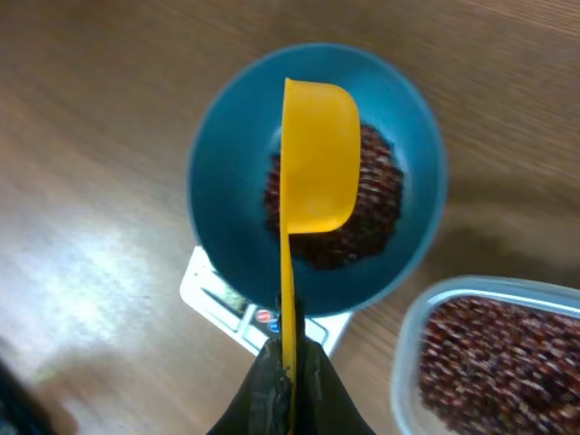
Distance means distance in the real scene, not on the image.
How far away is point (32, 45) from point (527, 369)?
2.098 ft

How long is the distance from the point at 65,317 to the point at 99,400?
0.345 ft

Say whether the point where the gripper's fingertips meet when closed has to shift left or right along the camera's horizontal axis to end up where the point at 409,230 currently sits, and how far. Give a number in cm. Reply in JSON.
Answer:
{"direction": "right", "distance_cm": 7.8}

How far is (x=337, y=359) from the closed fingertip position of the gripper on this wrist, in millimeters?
255

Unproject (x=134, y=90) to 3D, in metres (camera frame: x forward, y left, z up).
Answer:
(0.436, 0.171, 0.141)

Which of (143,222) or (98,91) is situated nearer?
(143,222)

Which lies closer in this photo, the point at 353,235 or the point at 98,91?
the point at 353,235

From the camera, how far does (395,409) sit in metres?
0.24

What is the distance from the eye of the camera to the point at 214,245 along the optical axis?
0.904 feet

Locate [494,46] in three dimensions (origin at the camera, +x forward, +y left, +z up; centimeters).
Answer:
(29.0, -15.5, 12.9)

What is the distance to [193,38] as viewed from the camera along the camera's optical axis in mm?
405

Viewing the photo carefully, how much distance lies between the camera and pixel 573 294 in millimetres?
212

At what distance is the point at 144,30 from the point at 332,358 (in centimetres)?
39.3

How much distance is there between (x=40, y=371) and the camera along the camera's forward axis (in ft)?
1.59

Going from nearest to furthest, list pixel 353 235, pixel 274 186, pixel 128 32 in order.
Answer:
pixel 353 235, pixel 274 186, pixel 128 32

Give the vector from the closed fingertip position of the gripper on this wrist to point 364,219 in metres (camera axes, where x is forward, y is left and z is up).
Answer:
(0.188, -0.052, 0.033)

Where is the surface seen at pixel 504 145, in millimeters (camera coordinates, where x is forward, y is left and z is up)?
(286, -159, 53)

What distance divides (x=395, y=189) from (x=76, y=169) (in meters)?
0.38

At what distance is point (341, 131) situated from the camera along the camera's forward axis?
0.13 m

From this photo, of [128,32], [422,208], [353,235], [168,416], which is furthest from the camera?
[128,32]

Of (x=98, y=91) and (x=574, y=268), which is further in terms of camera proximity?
(x=98, y=91)

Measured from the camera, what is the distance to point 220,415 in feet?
1.24

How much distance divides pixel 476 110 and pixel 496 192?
64mm

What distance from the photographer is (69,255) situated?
0.47 metres

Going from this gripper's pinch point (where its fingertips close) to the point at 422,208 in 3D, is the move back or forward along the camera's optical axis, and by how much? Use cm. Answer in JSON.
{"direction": "forward", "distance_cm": 15.3}

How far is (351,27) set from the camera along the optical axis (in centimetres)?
33.7

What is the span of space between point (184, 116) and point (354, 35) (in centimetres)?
18.7
